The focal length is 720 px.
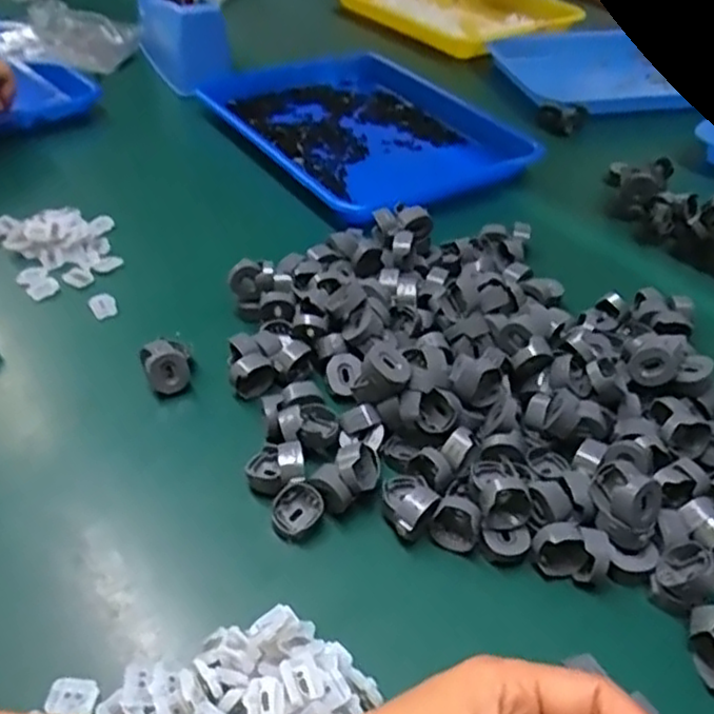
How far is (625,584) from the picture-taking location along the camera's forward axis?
37.9 centimetres

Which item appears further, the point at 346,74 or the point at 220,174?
the point at 346,74

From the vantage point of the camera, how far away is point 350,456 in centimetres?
40.6

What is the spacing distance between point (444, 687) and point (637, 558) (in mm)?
176

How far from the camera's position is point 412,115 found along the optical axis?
80.2 centimetres

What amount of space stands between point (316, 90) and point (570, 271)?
1.302ft

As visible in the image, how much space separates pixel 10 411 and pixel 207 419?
128 millimetres

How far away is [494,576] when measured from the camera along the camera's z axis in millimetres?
387

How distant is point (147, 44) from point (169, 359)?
2.049 feet

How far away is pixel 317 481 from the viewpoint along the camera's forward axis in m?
0.41

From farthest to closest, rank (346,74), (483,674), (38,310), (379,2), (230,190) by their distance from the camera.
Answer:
(379,2) → (346,74) → (230,190) → (38,310) → (483,674)

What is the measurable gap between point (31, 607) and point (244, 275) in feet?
0.83

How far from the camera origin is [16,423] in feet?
1.52

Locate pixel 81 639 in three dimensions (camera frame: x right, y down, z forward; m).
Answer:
(-0.136, 0.140, 0.358)

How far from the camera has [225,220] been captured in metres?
0.72

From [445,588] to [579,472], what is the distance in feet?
0.35

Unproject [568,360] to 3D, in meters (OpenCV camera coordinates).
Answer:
(0.132, 0.002, 0.453)

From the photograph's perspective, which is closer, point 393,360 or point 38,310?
point 393,360

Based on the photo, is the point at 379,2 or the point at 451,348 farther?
the point at 379,2

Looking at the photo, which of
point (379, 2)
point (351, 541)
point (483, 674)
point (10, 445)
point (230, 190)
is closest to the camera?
point (483, 674)

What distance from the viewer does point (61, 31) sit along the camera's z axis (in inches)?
35.46

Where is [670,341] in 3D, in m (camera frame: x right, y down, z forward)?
(0.202, -0.010, 0.466)

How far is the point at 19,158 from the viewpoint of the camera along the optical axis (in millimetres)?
706
